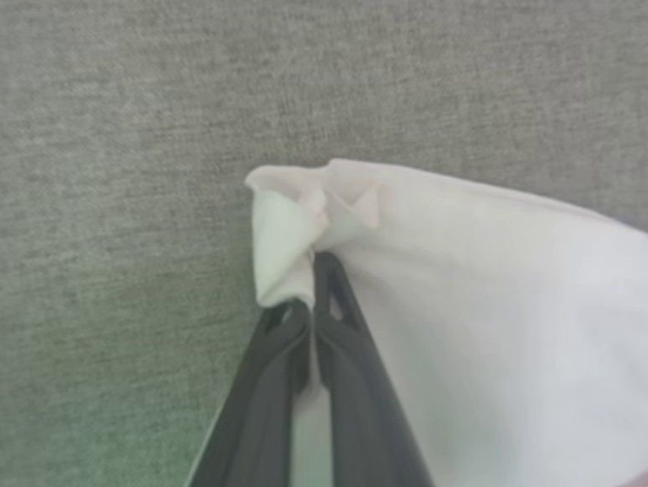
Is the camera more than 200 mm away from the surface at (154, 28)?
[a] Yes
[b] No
b

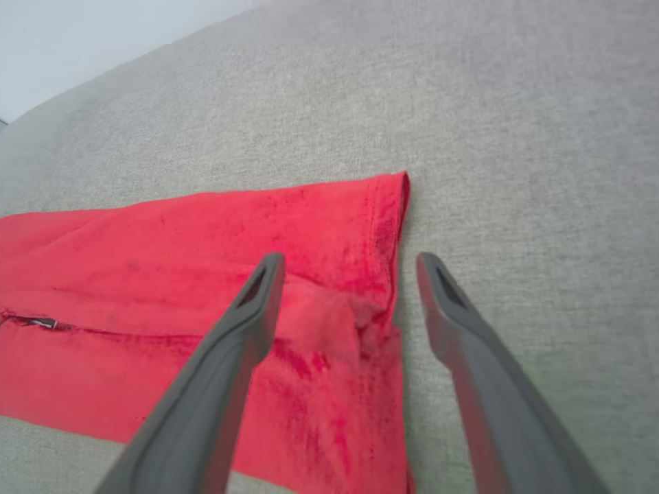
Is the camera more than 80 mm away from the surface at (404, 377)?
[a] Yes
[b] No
a

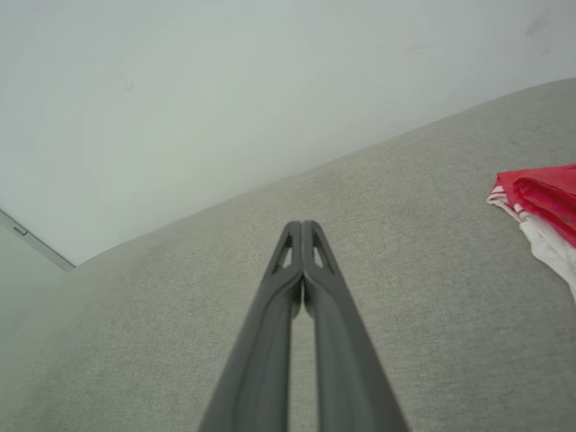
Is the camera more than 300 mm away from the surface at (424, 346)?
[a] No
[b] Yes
a

